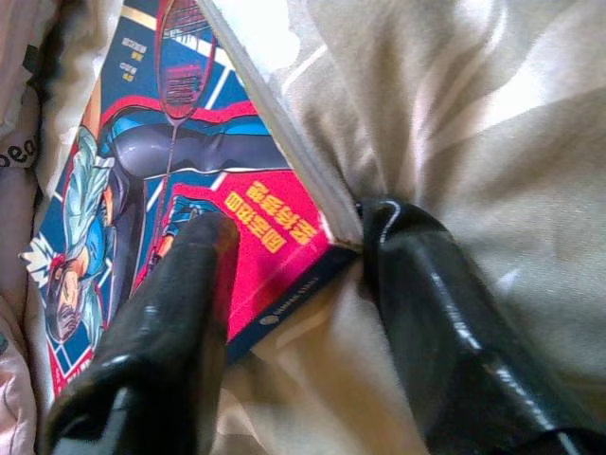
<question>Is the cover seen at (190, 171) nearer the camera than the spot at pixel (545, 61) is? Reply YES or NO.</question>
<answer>NO</answer>
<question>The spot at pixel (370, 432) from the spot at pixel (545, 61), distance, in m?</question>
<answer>~0.089 metres</answer>
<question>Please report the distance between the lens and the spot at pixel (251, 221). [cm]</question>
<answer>The depth is 10.9 centimetres.</answer>
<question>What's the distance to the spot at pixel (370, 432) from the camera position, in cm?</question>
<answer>9.3 centimetres.</answer>
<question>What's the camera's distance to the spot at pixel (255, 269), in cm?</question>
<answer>10.6 centimetres.</answer>
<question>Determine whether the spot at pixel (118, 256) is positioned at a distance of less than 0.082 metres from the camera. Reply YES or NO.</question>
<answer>NO</answer>
